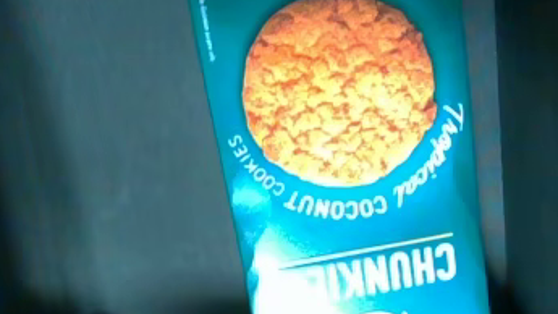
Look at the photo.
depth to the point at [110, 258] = 205 mm
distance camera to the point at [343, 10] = 147 mm
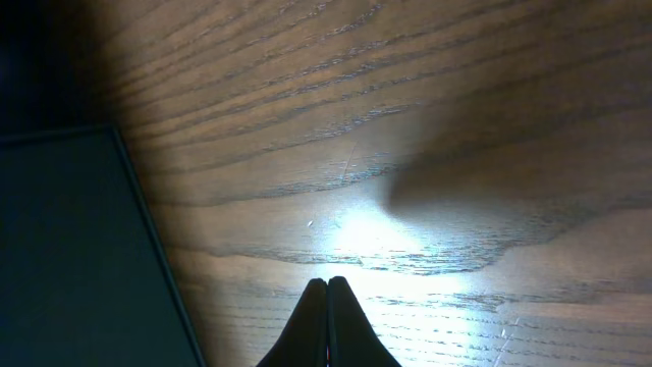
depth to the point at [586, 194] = 86 mm
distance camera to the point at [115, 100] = 158 mm
